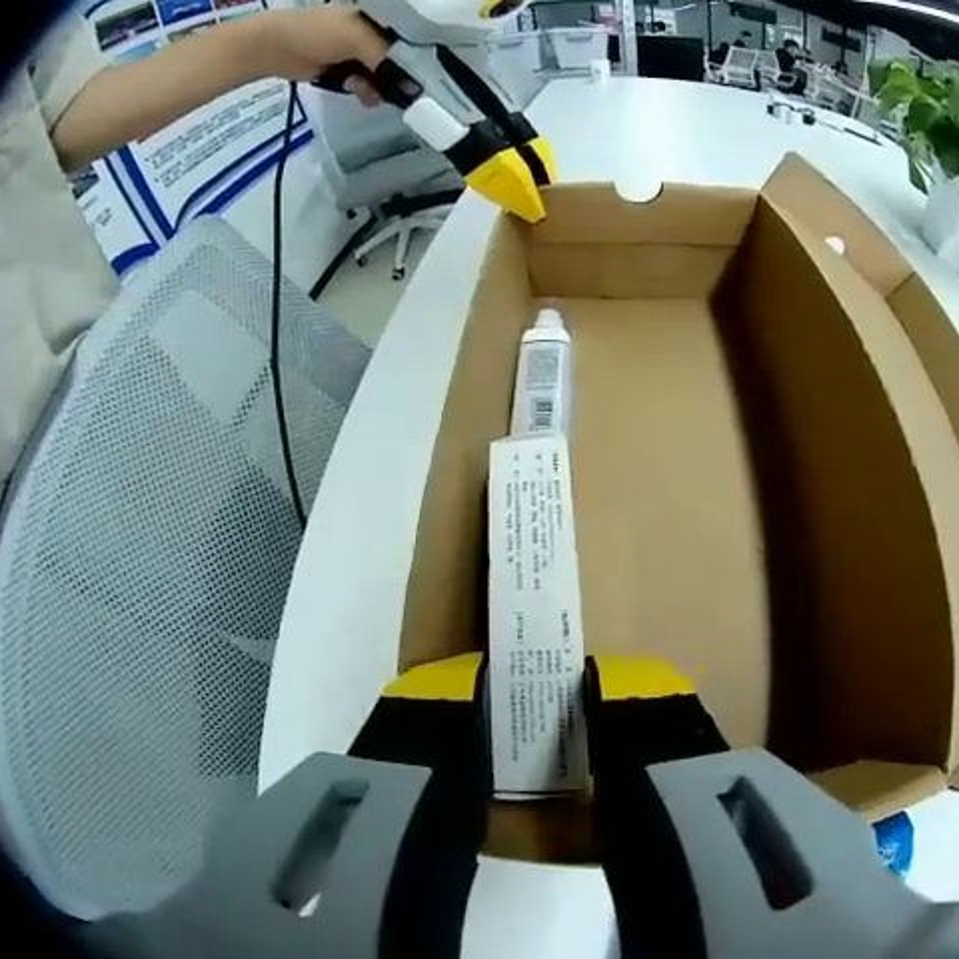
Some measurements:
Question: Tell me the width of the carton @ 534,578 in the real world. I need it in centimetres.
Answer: 2.6 cm

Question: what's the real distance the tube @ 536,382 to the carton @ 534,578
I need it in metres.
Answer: 0.109 m

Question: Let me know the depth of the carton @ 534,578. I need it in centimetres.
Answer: 12.0 cm

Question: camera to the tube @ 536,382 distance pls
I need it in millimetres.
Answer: 200 mm

